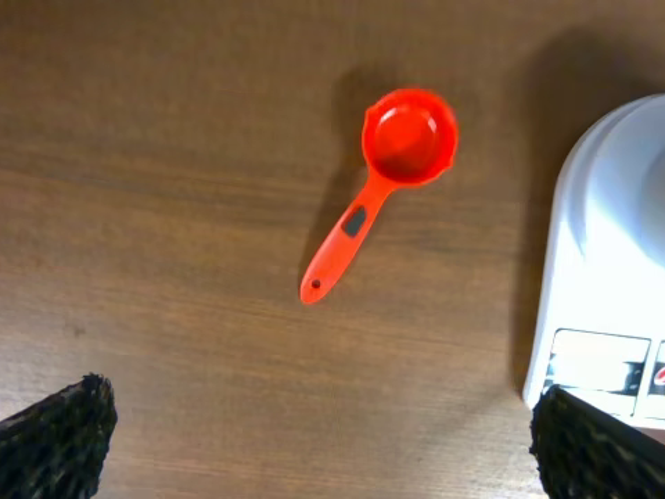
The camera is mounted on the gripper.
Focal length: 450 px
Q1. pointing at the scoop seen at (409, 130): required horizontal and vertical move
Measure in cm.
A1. Move the gripper 5.1 centimetres to the right and 1.2 centimetres up.

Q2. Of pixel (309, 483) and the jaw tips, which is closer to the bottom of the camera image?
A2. Pixel (309, 483) is nearer the bottom of the camera image than the jaw tips.

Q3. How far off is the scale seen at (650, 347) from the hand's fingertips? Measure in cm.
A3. Estimated at 29.6 centimetres.

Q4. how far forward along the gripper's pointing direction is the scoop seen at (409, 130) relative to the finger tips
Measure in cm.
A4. About 22.9 centimetres.

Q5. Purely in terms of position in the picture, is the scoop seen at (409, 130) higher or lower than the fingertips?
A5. The scoop seen at (409, 130) is higher in the picture.

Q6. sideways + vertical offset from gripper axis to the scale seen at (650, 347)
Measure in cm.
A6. To center the scale seen at (650, 347) on the tool axis, the gripper moves 21.3 centimetres to the right and 11.7 centimetres down.

